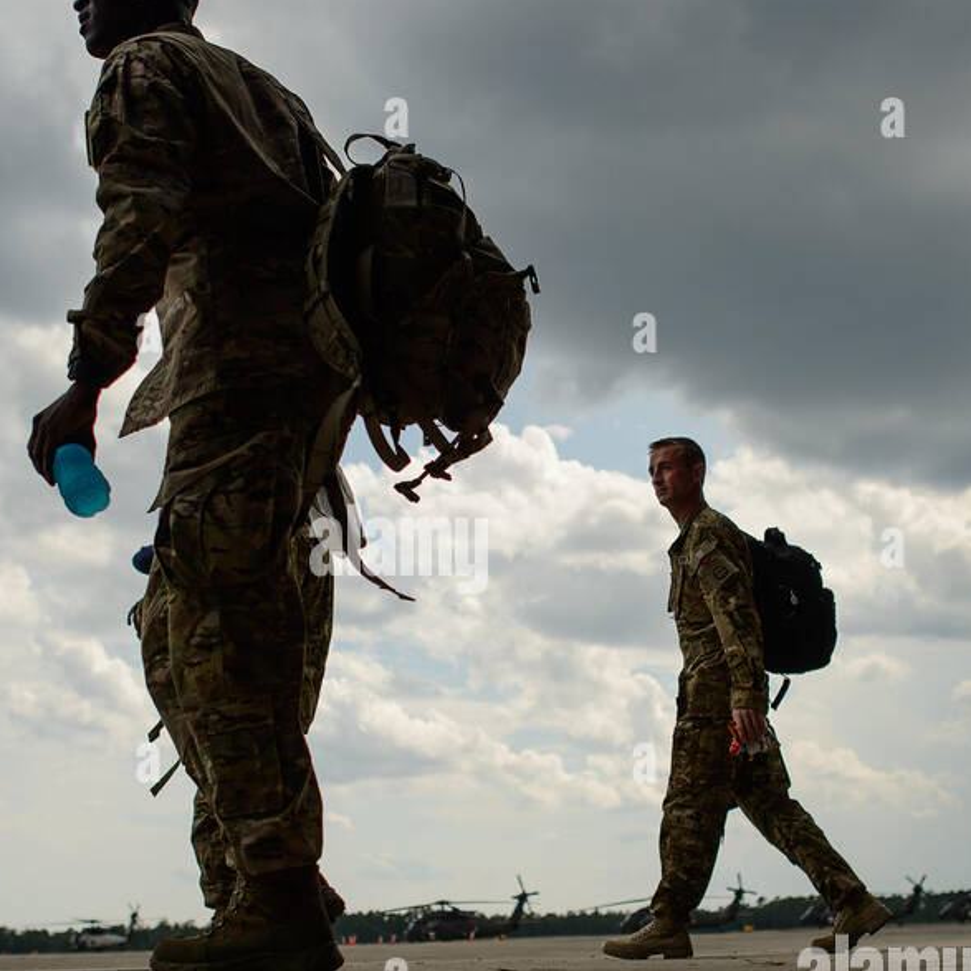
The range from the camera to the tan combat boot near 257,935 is 269cm.
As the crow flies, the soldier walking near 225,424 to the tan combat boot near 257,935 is 91cm.
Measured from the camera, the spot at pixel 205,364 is 287cm away.
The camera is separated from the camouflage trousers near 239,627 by 278cm.
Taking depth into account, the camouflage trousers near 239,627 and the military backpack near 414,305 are 66cm apart.
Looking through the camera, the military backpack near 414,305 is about 281cm away.
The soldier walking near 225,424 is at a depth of 284cm.
